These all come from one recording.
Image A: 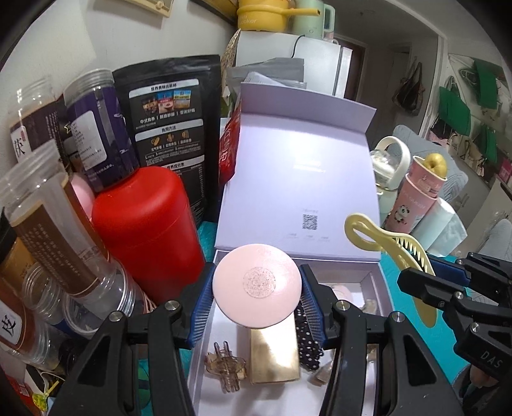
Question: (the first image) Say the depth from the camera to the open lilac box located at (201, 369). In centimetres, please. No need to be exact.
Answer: around 15 centimetres

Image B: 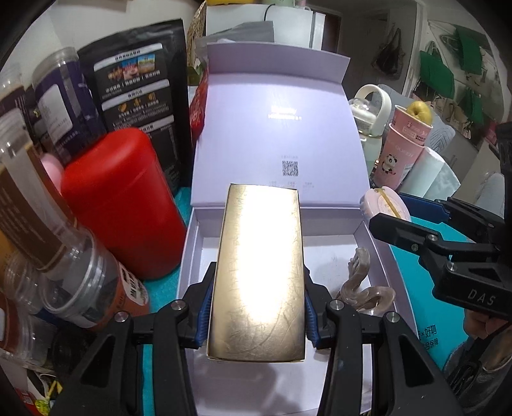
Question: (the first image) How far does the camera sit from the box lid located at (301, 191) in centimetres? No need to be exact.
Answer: around 25 centimetres

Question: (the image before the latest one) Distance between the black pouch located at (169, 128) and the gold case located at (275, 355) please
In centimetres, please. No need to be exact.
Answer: around 27 centimetres

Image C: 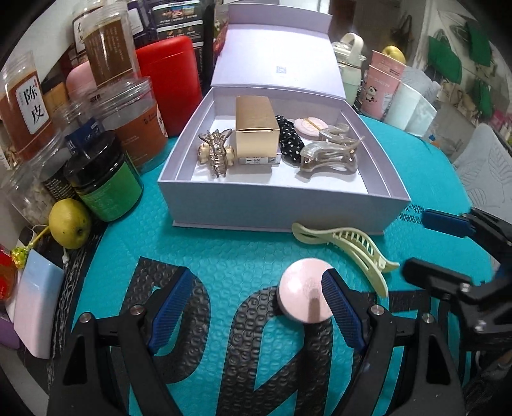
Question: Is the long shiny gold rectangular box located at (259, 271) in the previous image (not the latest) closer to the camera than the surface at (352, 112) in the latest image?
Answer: yes

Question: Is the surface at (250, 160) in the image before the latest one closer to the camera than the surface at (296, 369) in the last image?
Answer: no

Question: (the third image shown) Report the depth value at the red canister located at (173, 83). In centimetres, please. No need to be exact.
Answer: around 20 centimetres

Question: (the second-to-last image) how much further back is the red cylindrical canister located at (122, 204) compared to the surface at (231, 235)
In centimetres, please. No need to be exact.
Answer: around 3 centimetres

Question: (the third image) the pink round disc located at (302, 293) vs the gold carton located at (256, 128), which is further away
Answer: the gold carton

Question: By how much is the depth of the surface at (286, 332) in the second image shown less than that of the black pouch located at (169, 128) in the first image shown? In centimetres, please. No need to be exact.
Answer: 13 centimetres

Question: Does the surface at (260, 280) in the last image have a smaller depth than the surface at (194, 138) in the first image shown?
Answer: yes

